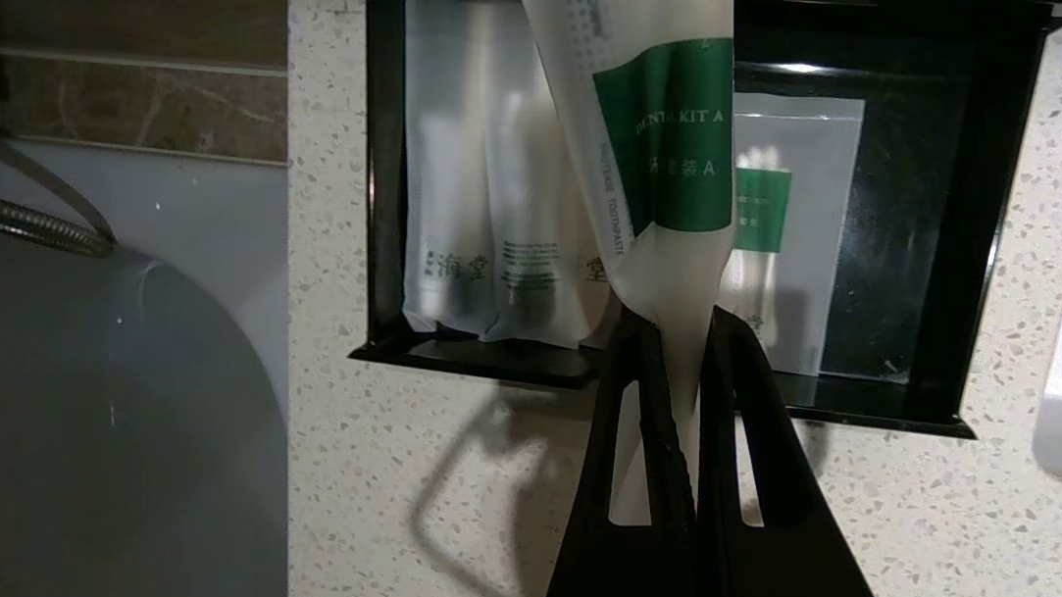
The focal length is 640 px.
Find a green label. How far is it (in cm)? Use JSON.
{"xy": [663, 96], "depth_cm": 10.8}
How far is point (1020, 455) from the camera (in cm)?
25.1
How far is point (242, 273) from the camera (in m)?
0.545
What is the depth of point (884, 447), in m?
0.258
